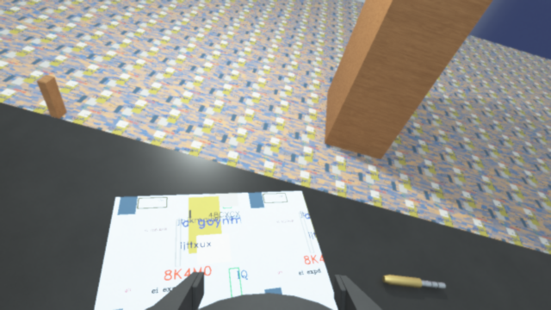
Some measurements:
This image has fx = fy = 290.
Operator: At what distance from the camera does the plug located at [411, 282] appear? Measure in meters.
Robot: 0.306
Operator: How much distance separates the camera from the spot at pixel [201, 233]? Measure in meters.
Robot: 0.300
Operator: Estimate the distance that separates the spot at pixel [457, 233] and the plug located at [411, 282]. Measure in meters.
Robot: 0.123
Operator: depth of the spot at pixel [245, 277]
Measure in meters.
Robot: 0.280
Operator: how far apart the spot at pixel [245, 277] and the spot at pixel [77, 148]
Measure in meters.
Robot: 0.244
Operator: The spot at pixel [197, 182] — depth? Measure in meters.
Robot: 0.343
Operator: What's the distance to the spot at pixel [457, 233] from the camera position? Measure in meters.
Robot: 0.379
